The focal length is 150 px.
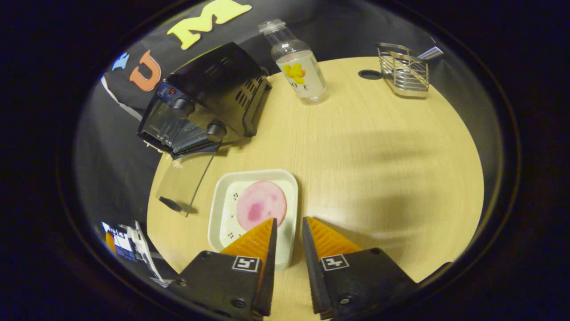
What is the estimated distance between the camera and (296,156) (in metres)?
0.192

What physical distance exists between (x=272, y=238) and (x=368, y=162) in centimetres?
13.5

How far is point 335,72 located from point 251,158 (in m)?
0.292

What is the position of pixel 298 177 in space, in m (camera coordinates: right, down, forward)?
(0.016, 0.018, 0.177)

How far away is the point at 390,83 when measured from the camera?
15.3cm

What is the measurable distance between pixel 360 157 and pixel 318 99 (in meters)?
0.132

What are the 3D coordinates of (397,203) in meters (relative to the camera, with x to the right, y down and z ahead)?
(0.118, 0.046, 0.110)

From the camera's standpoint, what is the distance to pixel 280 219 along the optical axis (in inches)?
6.18

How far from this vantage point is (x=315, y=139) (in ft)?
0.629

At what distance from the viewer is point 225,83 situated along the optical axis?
0.188m

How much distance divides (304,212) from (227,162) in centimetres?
17.8

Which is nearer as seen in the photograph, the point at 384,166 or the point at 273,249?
the point at 273,249

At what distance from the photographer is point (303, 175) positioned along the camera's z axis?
175mm

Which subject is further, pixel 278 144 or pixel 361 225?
pixel 278 144

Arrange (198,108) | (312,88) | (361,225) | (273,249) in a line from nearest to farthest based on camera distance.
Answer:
1. (273,249)
2. (361,225)
3. (198,108)
4. (312,88)

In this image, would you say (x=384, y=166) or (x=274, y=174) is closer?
(x=384, y=166)

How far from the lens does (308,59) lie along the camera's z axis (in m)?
0.145

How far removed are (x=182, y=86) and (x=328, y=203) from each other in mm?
246

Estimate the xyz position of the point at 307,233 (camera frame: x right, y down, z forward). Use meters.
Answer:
(0.019, 0.066, 0.107)

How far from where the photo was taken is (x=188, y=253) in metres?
0.204

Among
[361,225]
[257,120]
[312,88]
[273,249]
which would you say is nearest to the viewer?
[273,249]

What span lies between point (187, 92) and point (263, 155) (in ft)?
0.522

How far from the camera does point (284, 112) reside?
0.251 m
